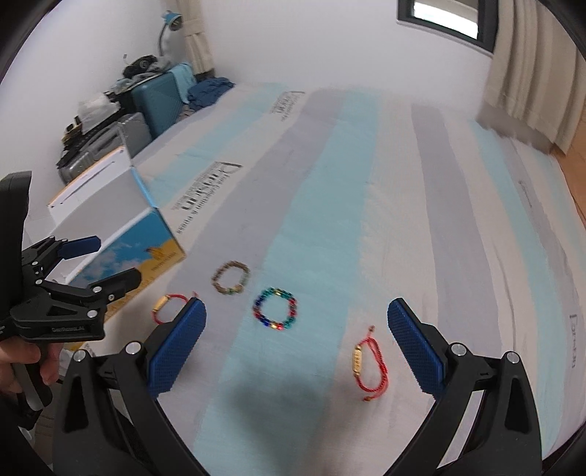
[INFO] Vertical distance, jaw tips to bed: 7.3 inches.
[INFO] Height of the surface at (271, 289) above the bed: 0.0 inches.
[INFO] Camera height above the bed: 12.2 inches.
